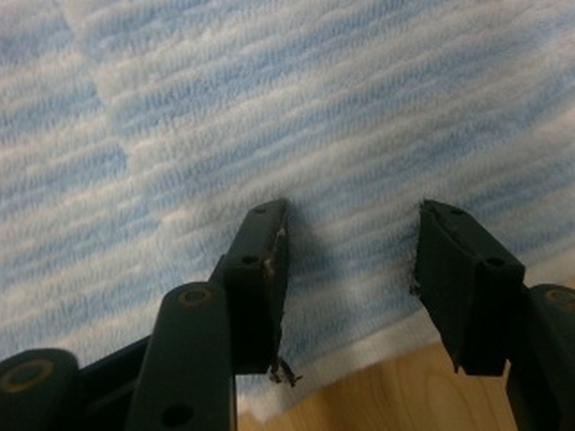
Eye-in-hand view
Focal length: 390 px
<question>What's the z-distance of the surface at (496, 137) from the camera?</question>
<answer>around 11.4 cm</answer>
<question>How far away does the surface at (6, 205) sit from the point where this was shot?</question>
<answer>around 12.3 cm</answer>
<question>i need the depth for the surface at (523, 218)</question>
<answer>around 11.7 cm</answer>
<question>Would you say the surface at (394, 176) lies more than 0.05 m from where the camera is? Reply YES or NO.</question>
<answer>YES</answer>
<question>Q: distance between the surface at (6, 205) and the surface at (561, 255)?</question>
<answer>around 17.2 cm</answer>
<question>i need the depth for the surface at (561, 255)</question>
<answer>around 11.6 cm</answer>
